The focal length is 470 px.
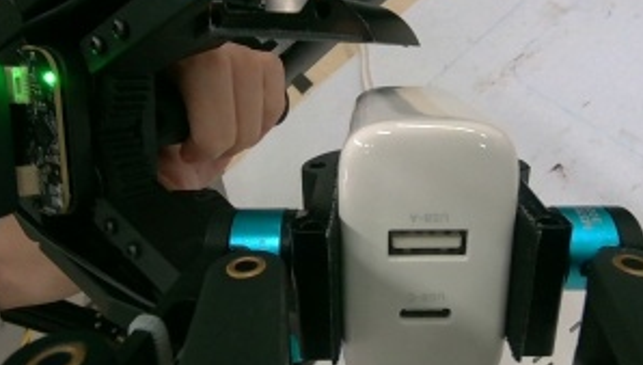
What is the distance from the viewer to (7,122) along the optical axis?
0.15 metres

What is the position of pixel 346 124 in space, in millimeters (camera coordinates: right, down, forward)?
(27, -61, 488)

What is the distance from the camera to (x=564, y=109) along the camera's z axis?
1.113 feet

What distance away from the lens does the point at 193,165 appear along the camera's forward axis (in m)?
0.20

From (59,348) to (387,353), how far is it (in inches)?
2.10

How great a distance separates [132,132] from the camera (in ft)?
0.51

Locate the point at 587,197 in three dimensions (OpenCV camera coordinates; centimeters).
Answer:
(17.5, 1.0, 29.3)

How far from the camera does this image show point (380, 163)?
0.08 metres

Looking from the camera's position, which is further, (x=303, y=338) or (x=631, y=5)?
(x=631, y=5)

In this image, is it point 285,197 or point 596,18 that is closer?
point 596,18

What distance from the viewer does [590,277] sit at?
0.226 feet

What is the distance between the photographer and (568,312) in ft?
0.79

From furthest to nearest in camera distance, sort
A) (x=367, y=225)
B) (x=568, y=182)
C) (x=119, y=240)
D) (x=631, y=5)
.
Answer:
(x=631, y=5)
(x=568, y=182)
(x=119, y=240)
(x=367, y=225)

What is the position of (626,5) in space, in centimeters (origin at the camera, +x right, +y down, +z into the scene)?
(25.0, -14.5, 35.5)

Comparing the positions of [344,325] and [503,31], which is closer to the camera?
[344,325]

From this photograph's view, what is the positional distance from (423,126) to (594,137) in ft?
0.97

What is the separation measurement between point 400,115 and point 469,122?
12 millimetres

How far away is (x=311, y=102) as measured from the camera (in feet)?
1.81

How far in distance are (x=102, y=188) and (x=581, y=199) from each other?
10.99 inches

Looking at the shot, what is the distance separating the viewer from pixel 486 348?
0.283ft

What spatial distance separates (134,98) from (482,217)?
11.5cm

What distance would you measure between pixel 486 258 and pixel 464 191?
13mm

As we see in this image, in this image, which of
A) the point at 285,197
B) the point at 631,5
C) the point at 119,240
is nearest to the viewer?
the point at 119,240
